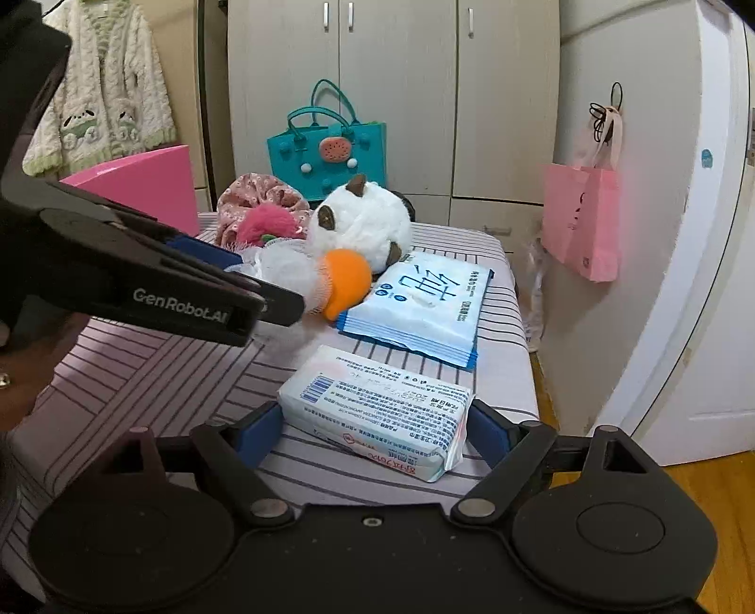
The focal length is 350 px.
<question>Tell me which of the blue tissue pack at pixel (423, 305) and the white tissue pack at pixel (399, 418) is more distant from the lens. Tell me briefly.</question>
<answer>The more distant is the blue tissue pack.</answer>
<question>How wide should I open the fingers to get around the white tissue pack at pixel (399, 418)? Tell me briefly.</question>
<answer>I'd estimate 0.039m.</answer>
<question>How far is the orange egg-shaped sponge from me, looking through this camera? Tell me briefly.</question>
<answer>It's 0.223m away.</answer>
